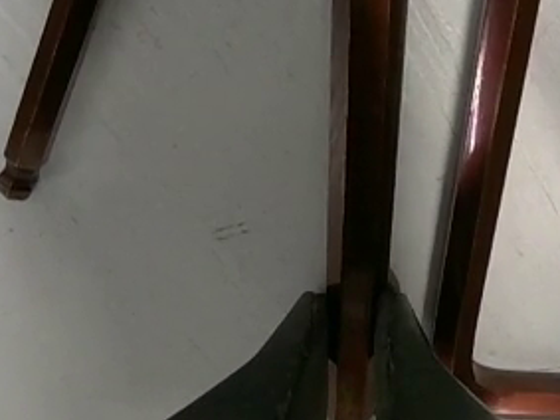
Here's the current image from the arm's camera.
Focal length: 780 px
farther from camera (the spot at (537, 127) vs the spot at (477, 371)) ... the spot at (477, 371)
the spot at (34, 242) depth from viewpoint ... 0.148 m
the spot at (537, 127) / the spot at (477, 371) distance ... 0.054 m
distance camera to the spot at (82, 409) ... 0.169 m
the spot at (242, 129) depth (from camera) ... 0.132 m
estimated depth of the spot at (483, 189) ... 0.130 m
the spot at (456, 345) z-depth ... 0.148 m
direct distance the spot at (456, 345)–the spot at (483, 189) ... 0.035 m
